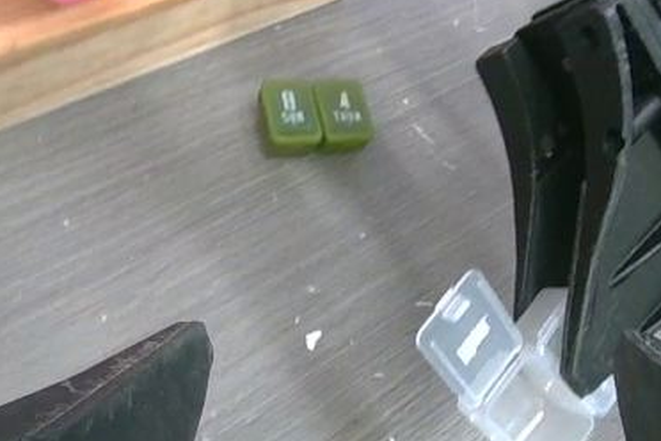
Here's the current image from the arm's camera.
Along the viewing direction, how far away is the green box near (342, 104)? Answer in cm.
38.7 centimeters.
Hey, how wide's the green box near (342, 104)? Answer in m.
0.029 meters.
